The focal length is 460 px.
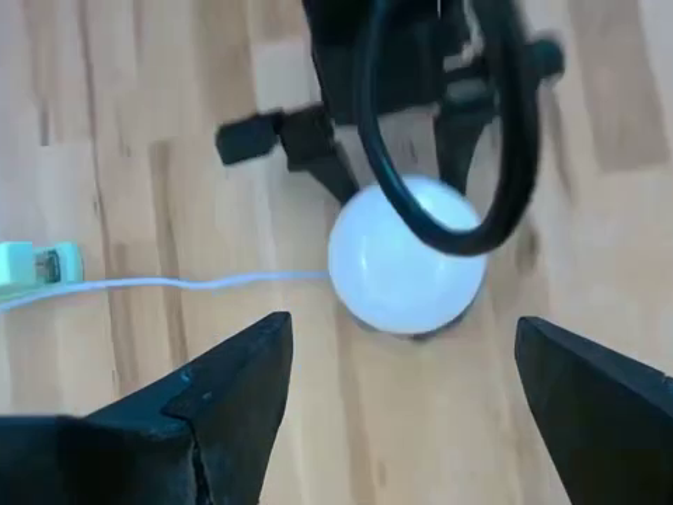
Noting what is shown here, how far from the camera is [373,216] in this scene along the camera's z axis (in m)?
0.163

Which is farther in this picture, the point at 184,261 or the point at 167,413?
the point at 184,261

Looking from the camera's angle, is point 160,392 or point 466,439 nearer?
point 160,392

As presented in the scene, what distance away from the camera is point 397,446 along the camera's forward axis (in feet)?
0.978

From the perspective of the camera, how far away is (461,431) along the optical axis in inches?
11.50

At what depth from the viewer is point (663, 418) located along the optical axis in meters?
0.059

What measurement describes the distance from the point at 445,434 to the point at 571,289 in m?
0.125

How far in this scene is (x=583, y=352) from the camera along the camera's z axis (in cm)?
8.0

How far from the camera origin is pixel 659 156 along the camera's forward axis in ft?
0.934

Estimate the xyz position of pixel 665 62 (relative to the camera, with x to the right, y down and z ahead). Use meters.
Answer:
(0.215, -0.124, 0.288)

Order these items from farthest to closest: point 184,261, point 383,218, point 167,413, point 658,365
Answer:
1. point 184,261
2. point 658,365
3. point 383,218
4. point 167,413

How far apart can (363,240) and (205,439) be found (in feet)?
0.354

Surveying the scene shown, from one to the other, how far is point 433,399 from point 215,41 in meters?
0.302

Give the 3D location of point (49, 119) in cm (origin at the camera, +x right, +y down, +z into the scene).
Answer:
(-22.5, -10.4, 36.1)

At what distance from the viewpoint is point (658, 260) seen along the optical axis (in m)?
0.281

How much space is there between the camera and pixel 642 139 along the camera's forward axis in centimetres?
28.7

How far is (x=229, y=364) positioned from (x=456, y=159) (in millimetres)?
207
